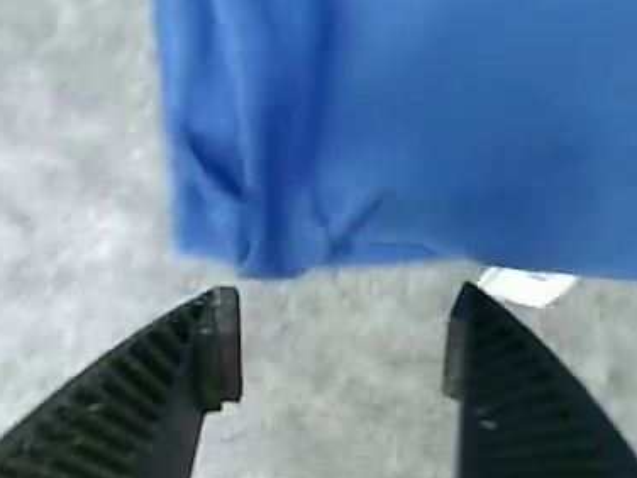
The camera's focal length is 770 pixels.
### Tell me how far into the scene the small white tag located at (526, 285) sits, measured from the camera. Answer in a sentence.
Measured from the camera, the small white tag located at (526, 285) is 6.5 in away.

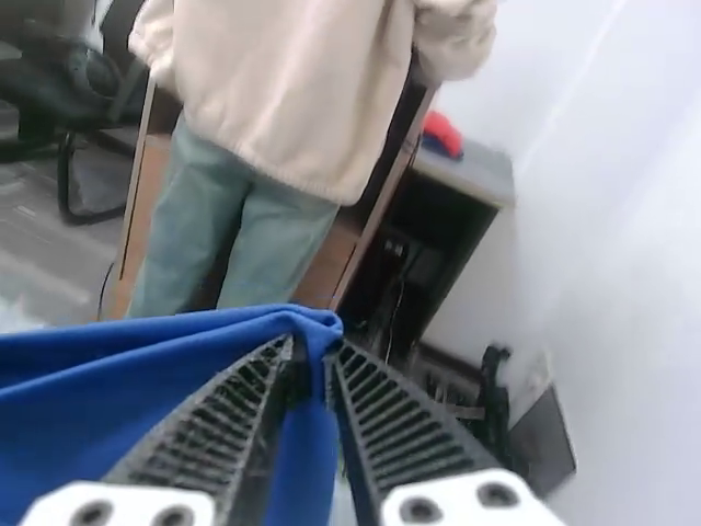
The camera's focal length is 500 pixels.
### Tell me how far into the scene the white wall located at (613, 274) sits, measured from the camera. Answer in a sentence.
Measured from the camera, the white wall located at (613, 274) is 48.1 in away.

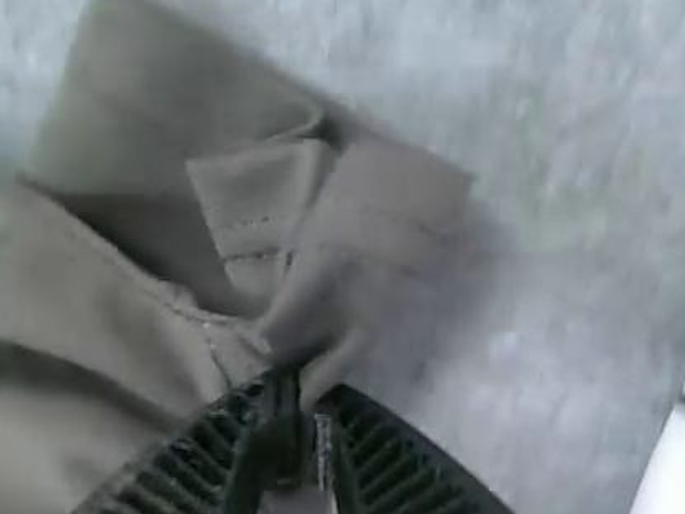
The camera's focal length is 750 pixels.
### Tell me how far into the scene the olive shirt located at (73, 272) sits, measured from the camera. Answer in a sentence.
Measured from the camera, the olive shirt located at (73, 272) is 5.9 in away.

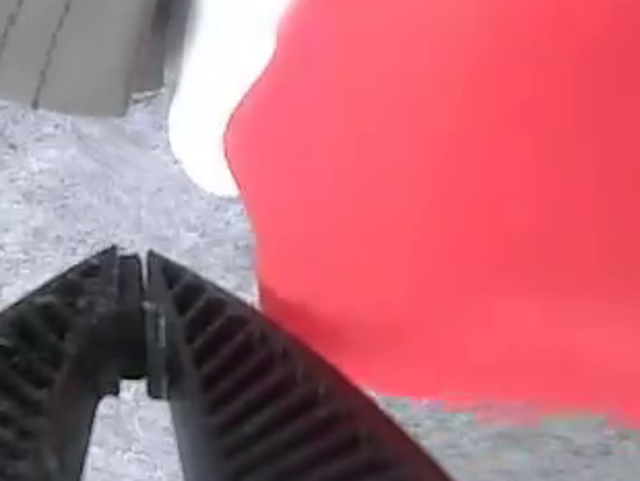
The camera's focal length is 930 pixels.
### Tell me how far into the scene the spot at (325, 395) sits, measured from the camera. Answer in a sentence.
Measured from the camera, the spot at (325, 395) is 4.2 in away.

